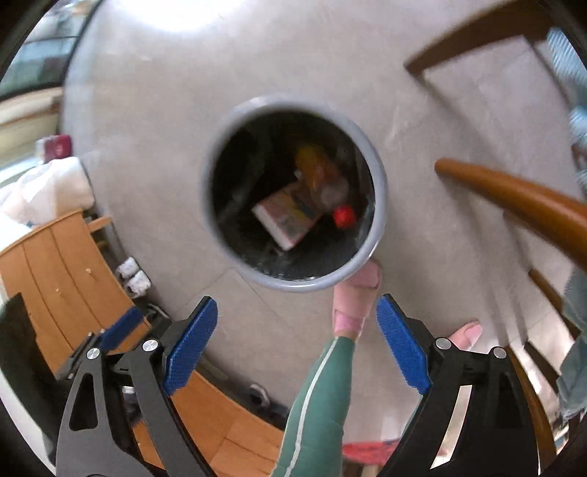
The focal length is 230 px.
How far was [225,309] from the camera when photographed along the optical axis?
758 millimetres

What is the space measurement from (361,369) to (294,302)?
392 millimetres

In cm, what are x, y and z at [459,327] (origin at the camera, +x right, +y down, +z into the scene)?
(49.9, 26.9, 52.1)

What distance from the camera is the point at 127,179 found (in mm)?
686

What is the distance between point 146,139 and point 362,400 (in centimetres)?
136.1

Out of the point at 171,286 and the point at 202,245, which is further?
the point at 171,286

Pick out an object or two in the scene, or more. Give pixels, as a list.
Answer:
- flat carton (290,216)

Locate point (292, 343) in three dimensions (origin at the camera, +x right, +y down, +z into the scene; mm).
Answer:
(-14, 362, 725)

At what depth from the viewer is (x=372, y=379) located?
728mm

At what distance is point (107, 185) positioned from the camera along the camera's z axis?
2.469 ft

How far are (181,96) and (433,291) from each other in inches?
34.82

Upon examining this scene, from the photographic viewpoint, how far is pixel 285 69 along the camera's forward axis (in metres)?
0.400

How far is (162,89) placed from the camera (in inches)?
19.44

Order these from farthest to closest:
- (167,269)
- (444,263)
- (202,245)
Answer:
(167,269) → (202,245) → (444,263)

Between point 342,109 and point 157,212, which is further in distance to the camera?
point 157,212

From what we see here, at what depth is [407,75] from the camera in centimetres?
33.1

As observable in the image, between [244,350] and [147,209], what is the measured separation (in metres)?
0.680

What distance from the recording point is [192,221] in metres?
0.651
